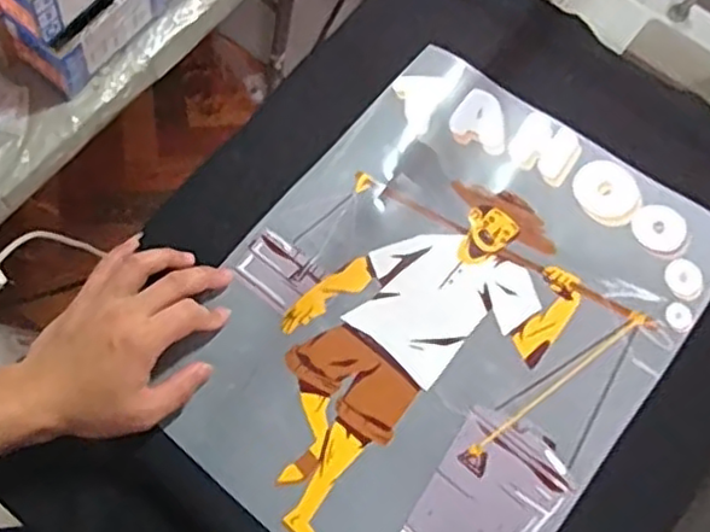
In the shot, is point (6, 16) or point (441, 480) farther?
point (6, 16)

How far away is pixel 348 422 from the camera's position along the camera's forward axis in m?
0.536

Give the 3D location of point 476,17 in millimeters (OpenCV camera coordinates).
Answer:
(96, -209, 655)

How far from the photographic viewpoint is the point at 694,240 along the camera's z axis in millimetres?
622

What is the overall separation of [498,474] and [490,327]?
10.2 centimetres

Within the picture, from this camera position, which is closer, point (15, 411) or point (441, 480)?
point (15, 411)

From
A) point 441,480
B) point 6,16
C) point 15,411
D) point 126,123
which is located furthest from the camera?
point 126,123

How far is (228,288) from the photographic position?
0.547 m

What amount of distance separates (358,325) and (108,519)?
22.8cm

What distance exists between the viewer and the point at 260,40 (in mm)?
1620

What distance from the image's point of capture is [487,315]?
579 millimetres

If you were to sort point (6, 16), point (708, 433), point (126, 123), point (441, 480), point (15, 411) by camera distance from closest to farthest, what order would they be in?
point (15, 411) < point (441, 480) < point (708, 433) < point (6, 16) < point (126, 123)

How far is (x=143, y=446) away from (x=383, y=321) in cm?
19.6

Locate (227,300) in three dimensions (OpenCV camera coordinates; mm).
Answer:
(-95, 26, 545)

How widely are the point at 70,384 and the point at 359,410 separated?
20.3cm

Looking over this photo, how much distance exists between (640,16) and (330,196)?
44.5 cm

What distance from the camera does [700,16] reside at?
2.785 feet

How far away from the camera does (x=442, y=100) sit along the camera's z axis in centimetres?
63.0

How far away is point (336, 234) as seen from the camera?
1.894 ft

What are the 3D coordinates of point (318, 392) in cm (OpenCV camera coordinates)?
(-2.9, 9.0, 53.8)

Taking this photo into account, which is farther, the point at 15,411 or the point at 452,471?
the point at 452,471

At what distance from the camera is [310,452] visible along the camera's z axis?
524mm

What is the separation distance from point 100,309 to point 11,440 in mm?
105
